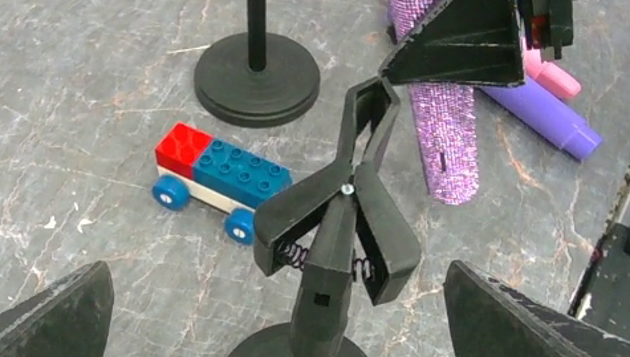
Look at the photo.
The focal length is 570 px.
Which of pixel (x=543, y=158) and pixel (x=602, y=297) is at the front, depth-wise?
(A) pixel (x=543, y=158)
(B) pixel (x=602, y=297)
(B) pixel (x=602, y=297)
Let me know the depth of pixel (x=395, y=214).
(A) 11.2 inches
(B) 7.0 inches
(B) 7.0 inches
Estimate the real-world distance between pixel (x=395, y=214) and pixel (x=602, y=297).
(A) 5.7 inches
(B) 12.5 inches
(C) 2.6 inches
(B) 12.5 inches
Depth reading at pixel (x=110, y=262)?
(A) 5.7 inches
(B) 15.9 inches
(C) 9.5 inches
(B) 15.9 inches
